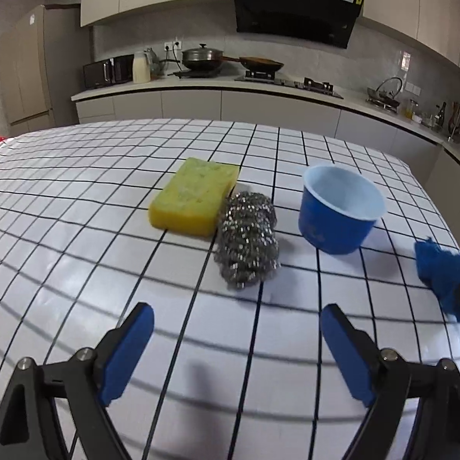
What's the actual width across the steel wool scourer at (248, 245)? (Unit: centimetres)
Best guess: 4.2 centimetres.
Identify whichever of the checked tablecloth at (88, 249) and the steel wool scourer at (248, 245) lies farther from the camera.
Farther: the checked tablecloth
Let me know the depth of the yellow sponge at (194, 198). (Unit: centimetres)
The yellow sponge at (194, 198) sits about 20.6 centimetres away.
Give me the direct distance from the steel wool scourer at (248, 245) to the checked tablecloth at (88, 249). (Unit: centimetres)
I'd say 14.6 centimetres.
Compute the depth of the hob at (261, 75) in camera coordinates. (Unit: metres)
Maybe 1.345 metres.
